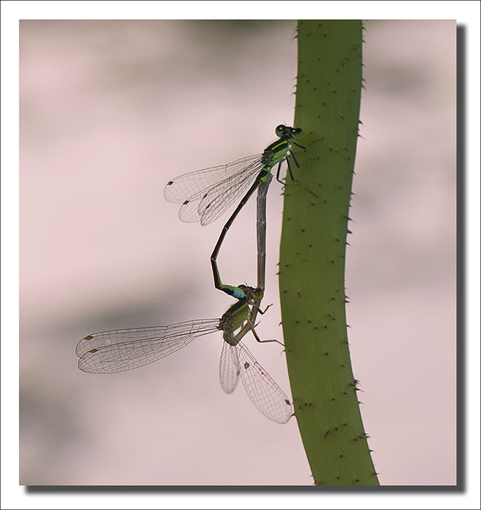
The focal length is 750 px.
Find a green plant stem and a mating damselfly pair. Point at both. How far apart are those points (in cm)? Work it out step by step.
Green plant stem: at (323, 253), depth ≈ 8.7 cm
Mating damselfly pair: at (240, 315), depth ≈ 9.8 cm
Gap in the image plane ≈ 1.3 cm
Depth gap = 9.8 − 8.7 = 1.1 cm
Straight-line distance = √(gap in the image plane² + depth gap²) = √(1.3² + 1.1²) = 1.7 cm
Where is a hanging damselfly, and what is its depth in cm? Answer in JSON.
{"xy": [182, 335], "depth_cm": 10.5}
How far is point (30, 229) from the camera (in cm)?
11.0
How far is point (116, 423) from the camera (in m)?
0.112
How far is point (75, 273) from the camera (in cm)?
11.3
